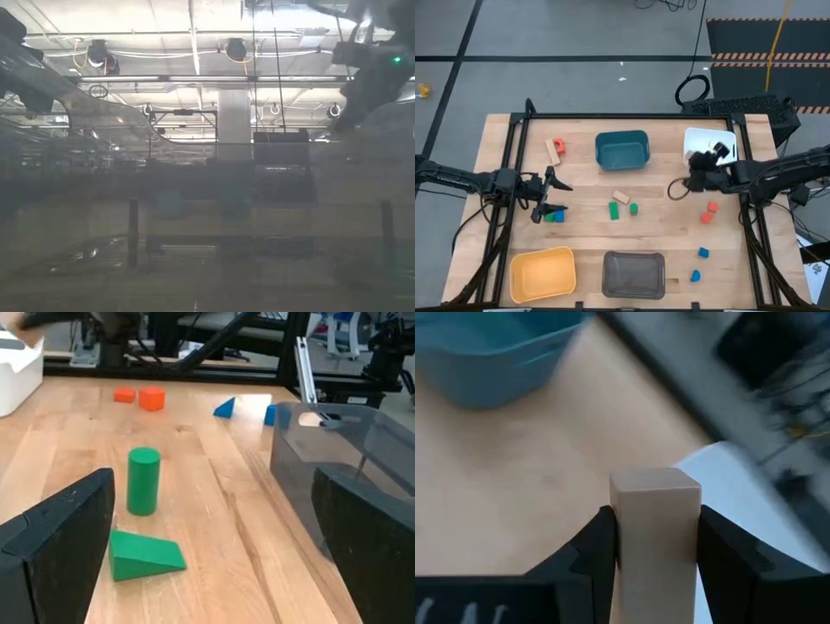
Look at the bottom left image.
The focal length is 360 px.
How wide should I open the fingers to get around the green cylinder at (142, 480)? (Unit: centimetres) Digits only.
2.9

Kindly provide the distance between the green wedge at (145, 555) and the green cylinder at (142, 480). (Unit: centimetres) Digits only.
7.1

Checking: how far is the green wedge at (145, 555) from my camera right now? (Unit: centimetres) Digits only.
27.9

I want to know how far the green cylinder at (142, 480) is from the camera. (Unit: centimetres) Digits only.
32.7

